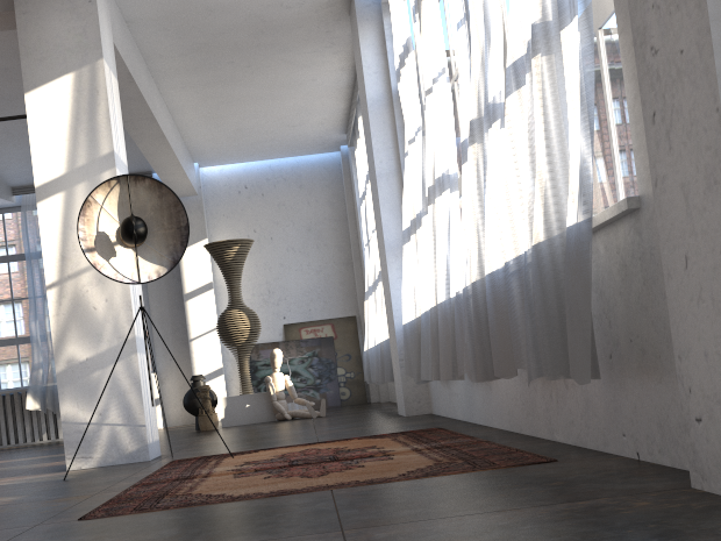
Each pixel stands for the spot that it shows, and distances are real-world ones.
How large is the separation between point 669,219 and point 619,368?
1.08 meters

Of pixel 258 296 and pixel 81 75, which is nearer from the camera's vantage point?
pixel 81 75

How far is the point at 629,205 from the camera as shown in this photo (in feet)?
10.9

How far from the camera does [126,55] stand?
374 inches

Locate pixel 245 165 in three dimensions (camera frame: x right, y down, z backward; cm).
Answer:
(-182, -165, -1641)

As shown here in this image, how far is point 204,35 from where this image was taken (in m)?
10.4

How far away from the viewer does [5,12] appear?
7.58 meters

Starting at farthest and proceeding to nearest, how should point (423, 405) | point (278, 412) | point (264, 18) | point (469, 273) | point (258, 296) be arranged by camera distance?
point (258, 296), point (278, 412), point (264, 18), point (423, 405), point (469, 273)

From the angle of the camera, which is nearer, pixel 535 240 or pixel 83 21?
pixel 535 240

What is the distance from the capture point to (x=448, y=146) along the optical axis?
21.4 ft

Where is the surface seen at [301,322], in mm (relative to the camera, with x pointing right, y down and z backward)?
(-926, 826, -16171)

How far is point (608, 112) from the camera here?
3.87m

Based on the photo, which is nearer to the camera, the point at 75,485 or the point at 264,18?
the point at 75,485

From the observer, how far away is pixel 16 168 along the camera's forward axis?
14678 millimetres

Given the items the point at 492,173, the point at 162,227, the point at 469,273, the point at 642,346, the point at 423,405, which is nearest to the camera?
the point at 642,346

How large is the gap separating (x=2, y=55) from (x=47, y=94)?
3217 millimetres

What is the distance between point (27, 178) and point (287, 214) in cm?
399

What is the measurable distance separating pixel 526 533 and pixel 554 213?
162 cm

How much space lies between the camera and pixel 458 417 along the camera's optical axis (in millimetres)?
7658

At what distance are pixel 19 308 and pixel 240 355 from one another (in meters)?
4.90

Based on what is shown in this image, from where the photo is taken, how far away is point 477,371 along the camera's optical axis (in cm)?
505

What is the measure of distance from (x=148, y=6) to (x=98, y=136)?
8.40ft

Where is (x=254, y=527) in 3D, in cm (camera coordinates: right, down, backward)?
(-31, 75, -296)
